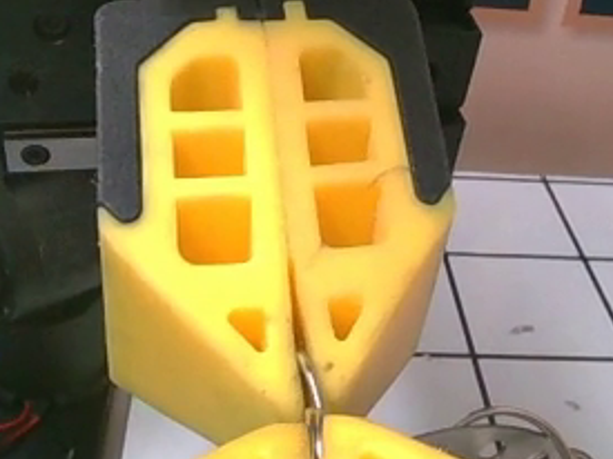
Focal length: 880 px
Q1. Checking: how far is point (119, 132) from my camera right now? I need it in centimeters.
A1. 12

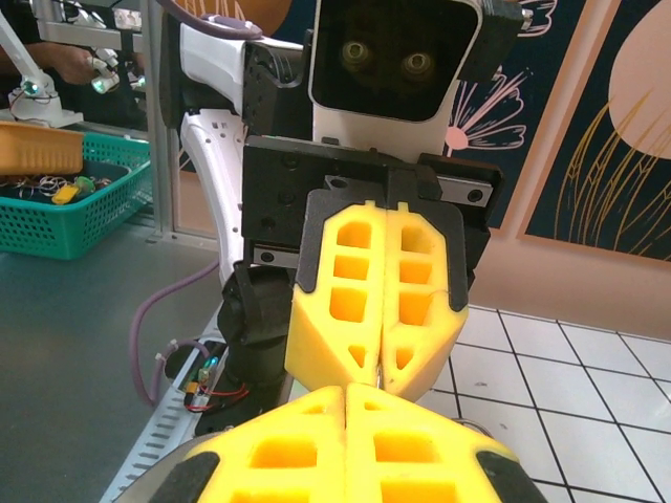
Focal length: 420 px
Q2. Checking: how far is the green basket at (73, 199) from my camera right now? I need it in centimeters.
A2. 59

